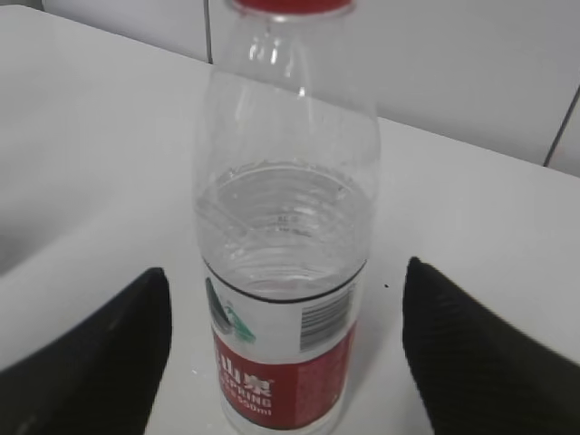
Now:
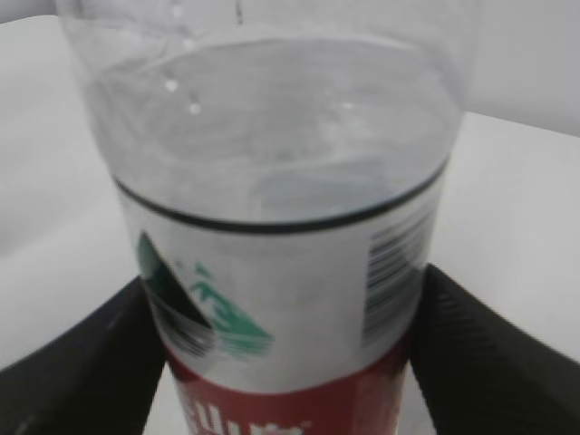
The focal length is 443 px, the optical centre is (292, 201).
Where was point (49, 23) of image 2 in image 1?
[21, 13]
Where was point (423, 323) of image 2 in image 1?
on the gripper
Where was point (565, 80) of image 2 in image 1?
[467, 102]
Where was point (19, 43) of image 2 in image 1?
out of view
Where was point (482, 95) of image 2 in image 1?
[408, 109]
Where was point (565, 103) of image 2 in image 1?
[467, 119]
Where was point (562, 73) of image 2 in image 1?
[465, 97]
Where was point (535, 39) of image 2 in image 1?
[446, 70]
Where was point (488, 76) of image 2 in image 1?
[412, 95]
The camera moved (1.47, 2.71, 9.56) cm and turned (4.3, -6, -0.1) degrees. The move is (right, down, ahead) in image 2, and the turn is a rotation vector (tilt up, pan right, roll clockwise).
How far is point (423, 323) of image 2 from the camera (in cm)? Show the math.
Match in image 1: it moves with the camera, so can't triangulate
Estimated depth ≈ 10.6 cm
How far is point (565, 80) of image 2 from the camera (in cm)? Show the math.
Match in image 1: (467, 102)
Lens distortion: small
Corrected for the turn = (467, 102) rotated by (-4.3, 6, 0.1) degrees = (520, 133)
Parallax in y = 133 - 80 = 53 px
Pixels from centre = 133 - 201 = -68 px
Depth = (focal length × move down - pixels from centre × move ahead) / parallax = (443 × 2.71 - (-68) × 9.56) / 53 = (1200.53 - (-650.08)) / 53 = 1850.61 / 53 = 34.9 cm
